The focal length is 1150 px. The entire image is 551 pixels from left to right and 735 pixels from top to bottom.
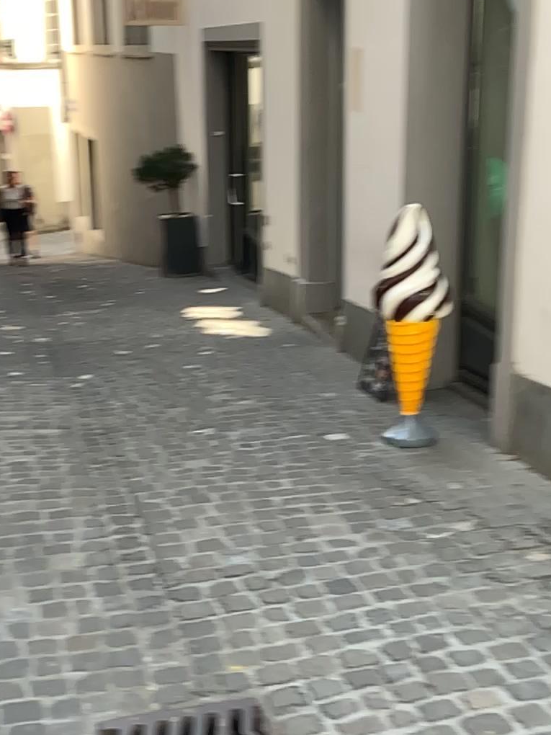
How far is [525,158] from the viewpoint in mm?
4090

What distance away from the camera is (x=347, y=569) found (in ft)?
10.9

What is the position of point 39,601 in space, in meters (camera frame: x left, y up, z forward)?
(0.65, -0.64, 3.15)

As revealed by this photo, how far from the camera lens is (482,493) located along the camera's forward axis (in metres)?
3.91

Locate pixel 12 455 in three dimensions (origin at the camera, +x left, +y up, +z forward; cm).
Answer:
(104, -35, 457)

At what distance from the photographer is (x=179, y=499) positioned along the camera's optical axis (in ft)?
13.1

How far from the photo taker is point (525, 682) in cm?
262

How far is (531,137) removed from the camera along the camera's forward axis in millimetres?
4023

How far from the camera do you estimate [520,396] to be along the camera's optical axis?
14.0 feet

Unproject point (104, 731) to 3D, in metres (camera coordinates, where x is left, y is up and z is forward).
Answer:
(0.38, -0.80, 2.54)

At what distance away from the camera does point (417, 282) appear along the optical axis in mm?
4684

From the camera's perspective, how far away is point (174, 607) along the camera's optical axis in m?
3.12
